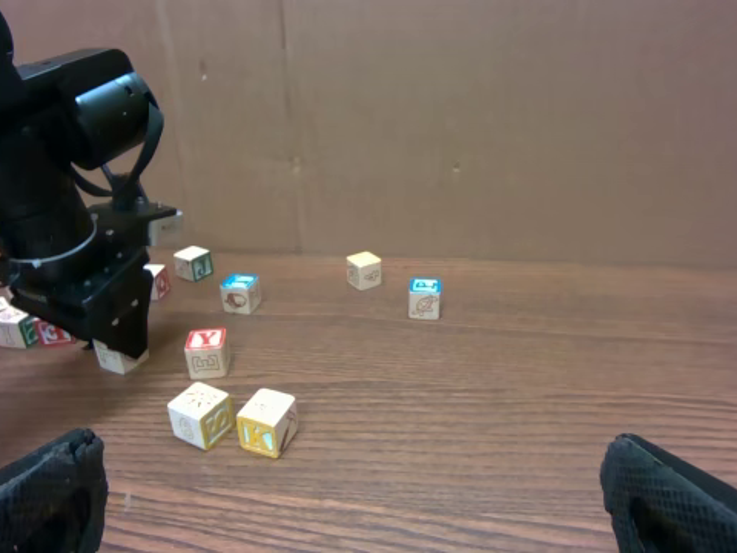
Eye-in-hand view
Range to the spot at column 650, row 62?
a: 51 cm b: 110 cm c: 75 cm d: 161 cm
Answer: a
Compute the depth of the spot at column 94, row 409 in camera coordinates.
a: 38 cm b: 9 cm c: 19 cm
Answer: a
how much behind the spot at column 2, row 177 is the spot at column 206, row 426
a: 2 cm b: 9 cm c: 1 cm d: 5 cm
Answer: d
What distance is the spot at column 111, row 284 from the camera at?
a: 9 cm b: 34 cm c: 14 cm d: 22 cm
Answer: b
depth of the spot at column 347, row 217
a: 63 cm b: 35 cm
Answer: a
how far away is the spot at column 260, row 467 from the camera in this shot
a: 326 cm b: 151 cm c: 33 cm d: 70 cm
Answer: c
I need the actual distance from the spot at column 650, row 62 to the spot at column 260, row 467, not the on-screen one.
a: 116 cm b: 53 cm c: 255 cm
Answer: b
